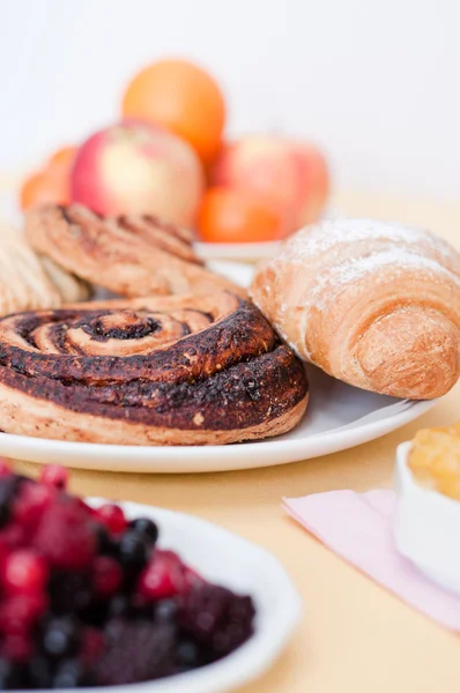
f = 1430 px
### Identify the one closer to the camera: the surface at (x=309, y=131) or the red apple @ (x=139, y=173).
The red apple @ (x=139, y=173).

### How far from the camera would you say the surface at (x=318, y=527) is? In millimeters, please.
Roughly 473 mm.

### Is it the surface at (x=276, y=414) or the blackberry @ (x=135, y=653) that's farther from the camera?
The surface at (x=276, y=414).

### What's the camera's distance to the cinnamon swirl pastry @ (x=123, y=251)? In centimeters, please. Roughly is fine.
Roughly 63 cm.

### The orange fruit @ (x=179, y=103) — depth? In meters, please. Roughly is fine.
Roughly 0.85 m.

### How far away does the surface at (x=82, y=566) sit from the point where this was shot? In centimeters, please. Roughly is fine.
Roughly 40 cm.

